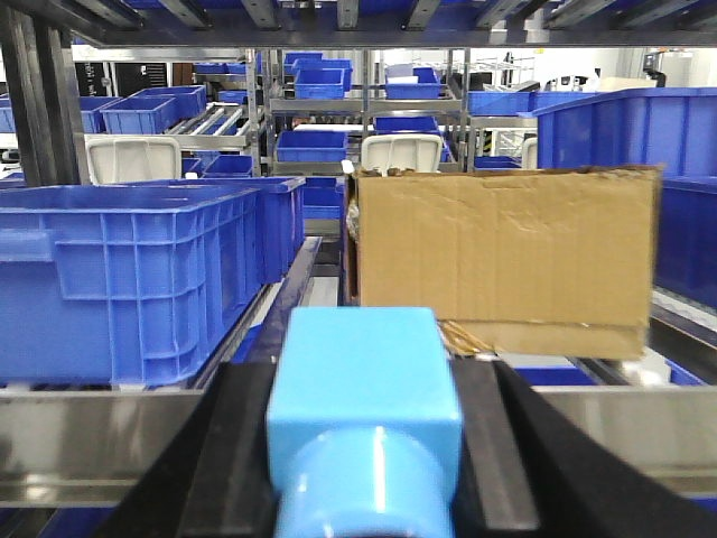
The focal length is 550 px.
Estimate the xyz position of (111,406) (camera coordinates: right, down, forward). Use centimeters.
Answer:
(-18.4, 11.6, 42.1)

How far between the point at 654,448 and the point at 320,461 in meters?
0.460

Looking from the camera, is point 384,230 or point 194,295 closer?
point 194,295

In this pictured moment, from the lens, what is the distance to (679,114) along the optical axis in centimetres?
84.4

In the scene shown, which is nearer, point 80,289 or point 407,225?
point 80,289

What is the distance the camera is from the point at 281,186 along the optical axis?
0.884 metres

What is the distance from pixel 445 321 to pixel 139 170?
224.5cm

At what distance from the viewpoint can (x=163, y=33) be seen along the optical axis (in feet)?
3.788

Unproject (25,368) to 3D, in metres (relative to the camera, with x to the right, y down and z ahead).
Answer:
(-0.292, 0.102, 0.492)

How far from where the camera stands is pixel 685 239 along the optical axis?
2.411ft

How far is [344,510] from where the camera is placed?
0.072 m

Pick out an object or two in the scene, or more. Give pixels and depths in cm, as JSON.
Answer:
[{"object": "cardboard box", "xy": [504, 257], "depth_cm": 54.2}, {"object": "light-blue block", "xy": [365, 381], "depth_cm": 9.3}]

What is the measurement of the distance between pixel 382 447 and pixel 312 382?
0.017 m

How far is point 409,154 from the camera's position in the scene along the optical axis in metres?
2.595

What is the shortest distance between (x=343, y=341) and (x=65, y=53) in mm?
1163

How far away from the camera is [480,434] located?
0.093 m

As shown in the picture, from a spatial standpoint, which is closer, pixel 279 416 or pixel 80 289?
pixel 279 416

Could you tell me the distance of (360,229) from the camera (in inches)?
21.38
